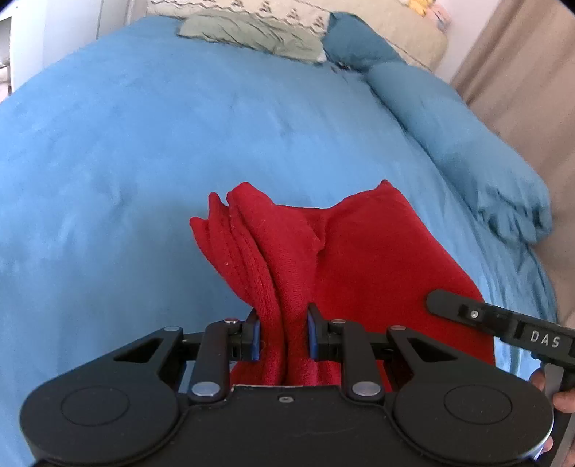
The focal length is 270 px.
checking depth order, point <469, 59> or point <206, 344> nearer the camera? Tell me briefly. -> Point <206, 344> is the nearer one.
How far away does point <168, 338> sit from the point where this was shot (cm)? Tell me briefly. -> 8.4 centimeters or so.
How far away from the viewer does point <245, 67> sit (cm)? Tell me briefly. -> Close to 69.3 centimeters.
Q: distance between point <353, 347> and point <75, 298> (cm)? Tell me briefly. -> Just about 23.2 centimeters.
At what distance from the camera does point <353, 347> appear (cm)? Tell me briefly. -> Point <353, 347> sits about 8.0 centimeters away.
